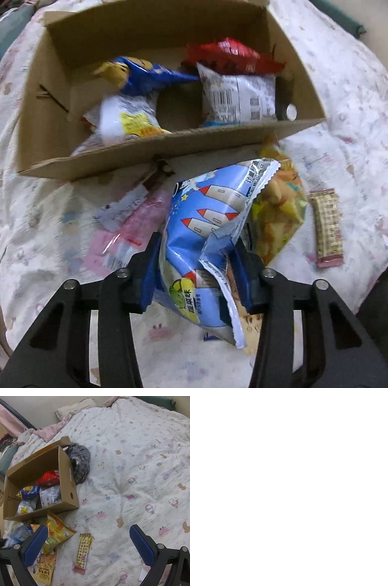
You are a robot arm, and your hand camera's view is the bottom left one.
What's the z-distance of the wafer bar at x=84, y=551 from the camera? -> 0.184 meters
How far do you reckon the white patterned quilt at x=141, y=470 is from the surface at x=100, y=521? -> 0.184 meters
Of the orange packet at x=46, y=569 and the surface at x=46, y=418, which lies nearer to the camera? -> The orange packet at x=46, y=569
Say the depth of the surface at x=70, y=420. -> 0.743 meters
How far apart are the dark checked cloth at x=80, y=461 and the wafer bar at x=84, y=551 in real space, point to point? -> 0.265 meters
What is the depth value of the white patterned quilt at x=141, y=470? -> 0.266 meters
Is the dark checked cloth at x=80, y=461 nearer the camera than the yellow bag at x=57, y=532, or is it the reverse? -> The yellow bag
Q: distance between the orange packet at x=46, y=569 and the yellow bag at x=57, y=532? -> 0.116 meters
